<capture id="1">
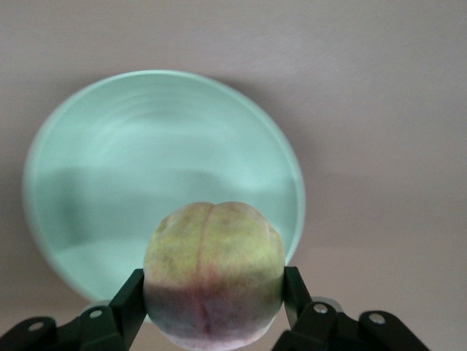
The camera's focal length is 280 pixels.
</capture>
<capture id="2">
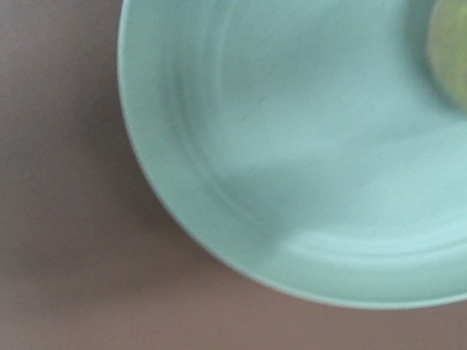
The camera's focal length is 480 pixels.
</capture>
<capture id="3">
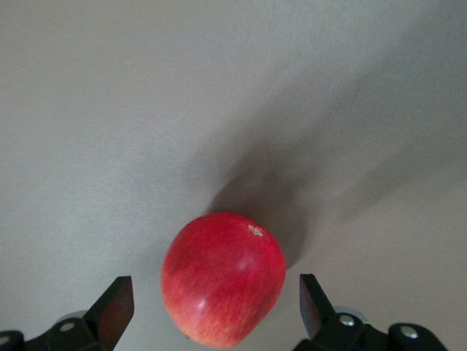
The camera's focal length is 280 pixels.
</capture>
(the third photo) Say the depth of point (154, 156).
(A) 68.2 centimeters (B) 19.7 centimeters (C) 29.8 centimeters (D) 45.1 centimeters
(B) 19.7 centimeters
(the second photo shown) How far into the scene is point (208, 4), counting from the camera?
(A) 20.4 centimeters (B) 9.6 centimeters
(A) 20.4 centimeters
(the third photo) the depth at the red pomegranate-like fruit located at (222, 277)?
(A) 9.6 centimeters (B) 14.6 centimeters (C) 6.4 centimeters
(B) 14.6 centimeters
